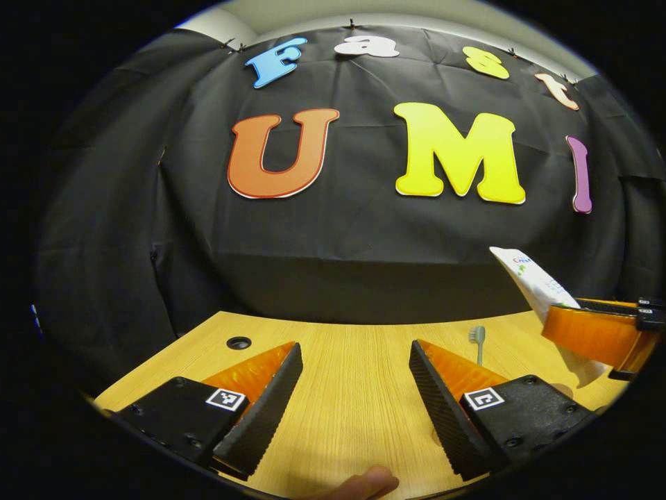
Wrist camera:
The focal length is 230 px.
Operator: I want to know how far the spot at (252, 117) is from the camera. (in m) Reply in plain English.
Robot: Estimated at 0.471 m.
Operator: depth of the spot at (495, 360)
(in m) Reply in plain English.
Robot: It's about 0.258 m away.
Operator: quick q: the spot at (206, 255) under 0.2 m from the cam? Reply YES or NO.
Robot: NO
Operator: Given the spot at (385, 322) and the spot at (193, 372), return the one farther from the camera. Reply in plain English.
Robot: The spot at (385, 322) is the more distant one.
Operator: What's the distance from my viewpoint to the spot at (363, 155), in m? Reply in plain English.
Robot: Its depth is about 0.442 m.
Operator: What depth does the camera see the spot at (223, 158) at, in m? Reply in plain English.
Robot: Somewhere near 0.474 m.
